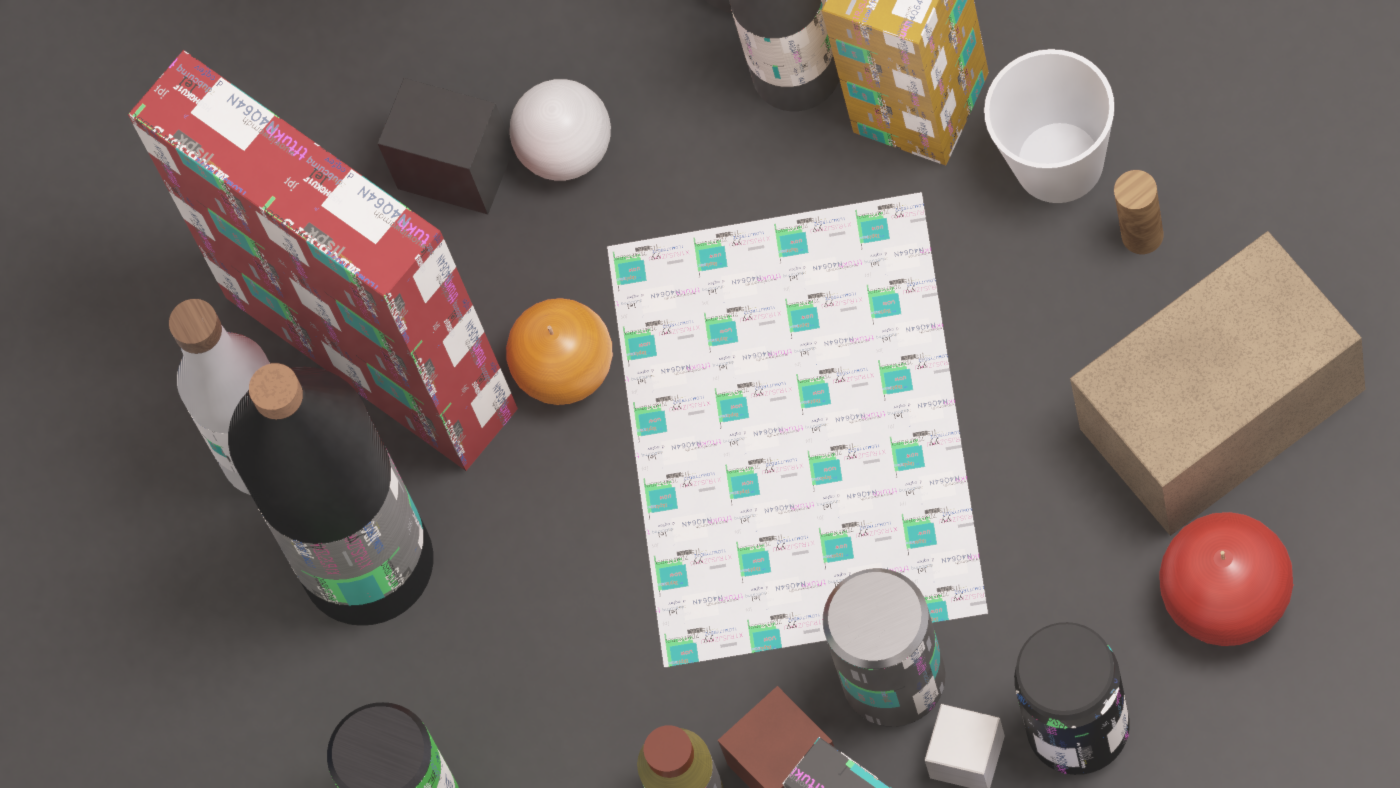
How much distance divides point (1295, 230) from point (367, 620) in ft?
2.140

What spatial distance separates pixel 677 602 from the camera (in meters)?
3.842

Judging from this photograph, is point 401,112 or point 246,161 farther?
point 401,112

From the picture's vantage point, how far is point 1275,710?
3764 mm

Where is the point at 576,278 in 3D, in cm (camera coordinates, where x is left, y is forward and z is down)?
(8.1, 393.5, -7.6)

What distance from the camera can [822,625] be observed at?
12.545 feet

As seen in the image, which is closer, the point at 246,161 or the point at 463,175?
the point at 246,161

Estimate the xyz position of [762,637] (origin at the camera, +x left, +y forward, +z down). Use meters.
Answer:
(-0.040, 3.826, 0.156)

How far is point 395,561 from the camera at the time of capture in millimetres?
3796

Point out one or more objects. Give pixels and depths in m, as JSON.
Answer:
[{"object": "can", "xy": [884, 647], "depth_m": 3.684}]

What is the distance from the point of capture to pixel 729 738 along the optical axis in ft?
12.304

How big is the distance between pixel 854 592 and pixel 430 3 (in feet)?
1.885

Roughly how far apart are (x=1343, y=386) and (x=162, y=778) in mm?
797

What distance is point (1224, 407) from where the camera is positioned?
12.289ft

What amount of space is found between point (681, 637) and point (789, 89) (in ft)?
1.229

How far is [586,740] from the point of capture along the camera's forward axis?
3.816 m

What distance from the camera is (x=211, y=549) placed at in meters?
3.898
